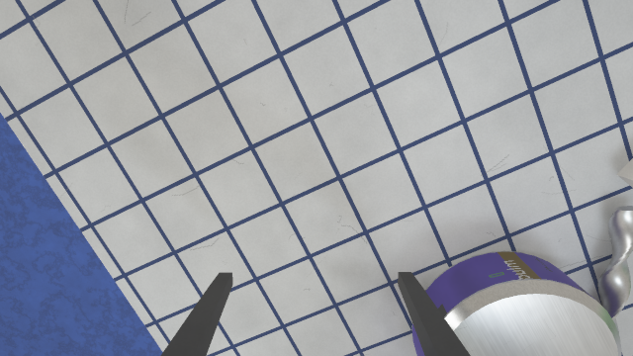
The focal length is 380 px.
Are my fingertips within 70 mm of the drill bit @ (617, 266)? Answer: No
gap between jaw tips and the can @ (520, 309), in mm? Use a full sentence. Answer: The straight-line distance between the gripper tips and the can @ (520, 309) is 86 mm.
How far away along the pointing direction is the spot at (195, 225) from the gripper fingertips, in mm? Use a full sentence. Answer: Projected onto the approach axis, the distance from the fingertips to the spot at (195, 225) comes to 32 mm.
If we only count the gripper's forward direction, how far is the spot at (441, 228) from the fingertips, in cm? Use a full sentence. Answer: The approach-axis offset between the TCP and the spot at (441, 228) is 2.7 cm.
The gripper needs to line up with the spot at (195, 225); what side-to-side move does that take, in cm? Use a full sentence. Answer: Lining my fingers up with the spot at (195, 225) takes a sideways move of 6.0 cm to the left.
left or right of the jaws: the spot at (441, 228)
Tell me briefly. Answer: The spot at (441, 228) lies to the gripper's right.
